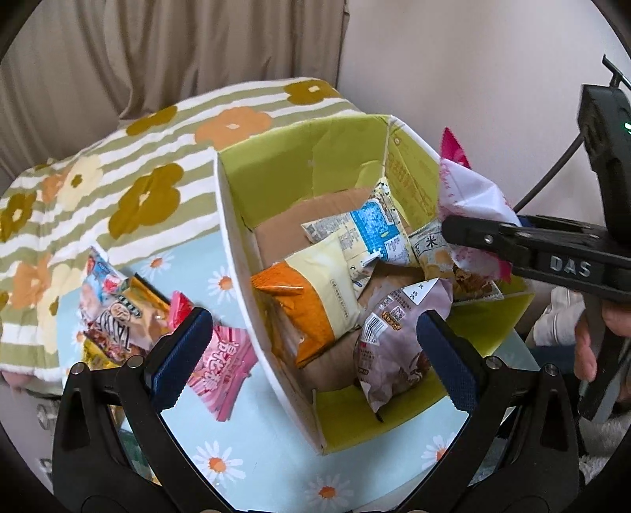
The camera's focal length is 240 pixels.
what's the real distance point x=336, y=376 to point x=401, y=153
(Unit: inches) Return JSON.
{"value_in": 12.0}
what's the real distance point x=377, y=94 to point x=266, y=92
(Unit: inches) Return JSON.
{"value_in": 19.8}
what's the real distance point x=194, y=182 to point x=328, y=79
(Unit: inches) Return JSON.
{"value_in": 39.3}
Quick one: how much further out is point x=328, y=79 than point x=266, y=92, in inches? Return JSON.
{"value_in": 8.9}
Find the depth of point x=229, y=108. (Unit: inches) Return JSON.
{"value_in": 33.0}
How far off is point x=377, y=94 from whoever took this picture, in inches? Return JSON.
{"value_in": 37.1}
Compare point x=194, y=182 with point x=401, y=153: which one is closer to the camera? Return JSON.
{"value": "point x=401, y=153"}
